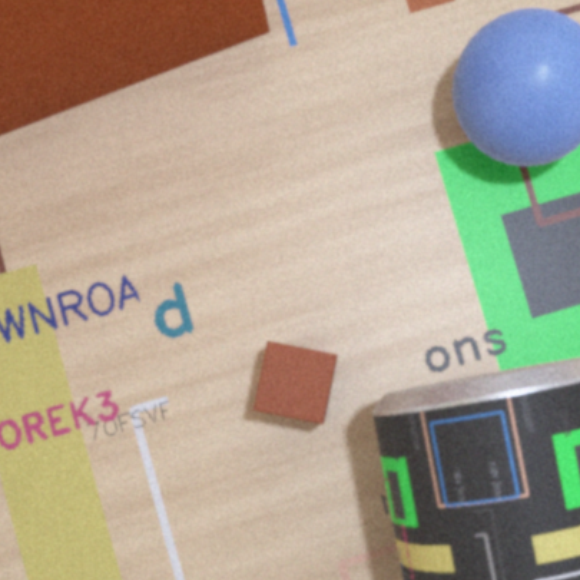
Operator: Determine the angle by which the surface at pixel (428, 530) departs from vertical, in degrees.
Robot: 39
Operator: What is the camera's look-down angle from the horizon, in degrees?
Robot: 83
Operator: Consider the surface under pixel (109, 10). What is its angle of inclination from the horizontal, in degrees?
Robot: 90
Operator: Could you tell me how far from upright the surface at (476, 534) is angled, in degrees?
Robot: 63
